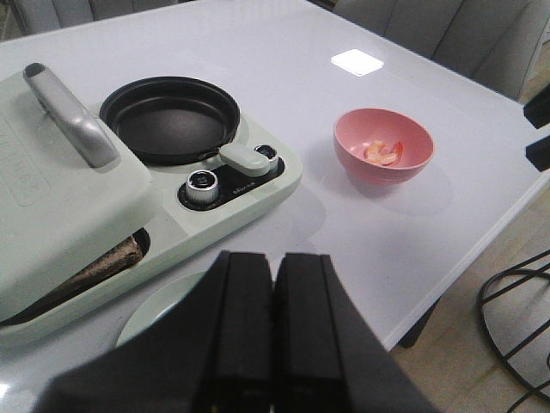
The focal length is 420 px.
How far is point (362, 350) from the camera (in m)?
0.077
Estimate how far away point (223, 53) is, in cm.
81.1
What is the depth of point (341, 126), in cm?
58.6
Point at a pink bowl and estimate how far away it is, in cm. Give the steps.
Location: (362, 126)
Opposite edges: (334, 146), (433, 146)
Size in pixels = 433 − 334 = 99 px
True size ≈ 13.6 cm
Depth = focal length × true size / size in pixels = 420 × 13.6 / 99 = 57.7 cm
